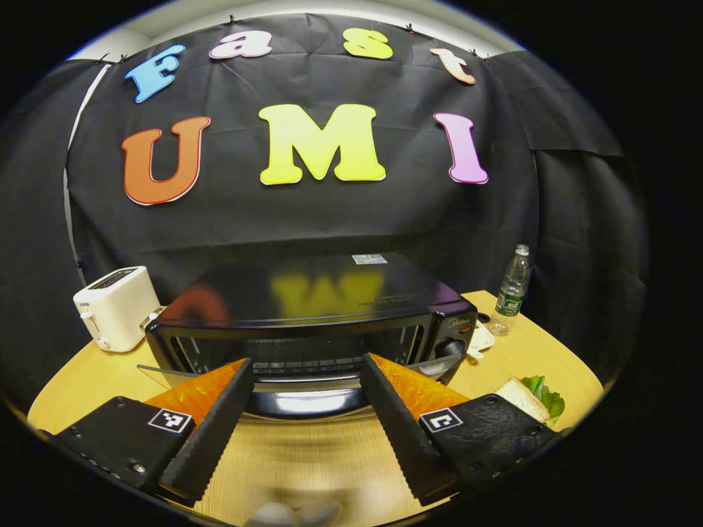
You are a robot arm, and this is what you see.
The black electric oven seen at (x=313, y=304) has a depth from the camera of 20.5 centimeters.
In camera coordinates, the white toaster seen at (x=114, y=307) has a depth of 25.5 centimeters.
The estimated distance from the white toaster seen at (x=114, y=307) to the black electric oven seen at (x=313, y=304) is 40.5 centimeters.
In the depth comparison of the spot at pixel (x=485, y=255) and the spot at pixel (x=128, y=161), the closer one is the spot at pixel (x=128, y=161).
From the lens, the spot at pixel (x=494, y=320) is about 41.5 centimeters away.
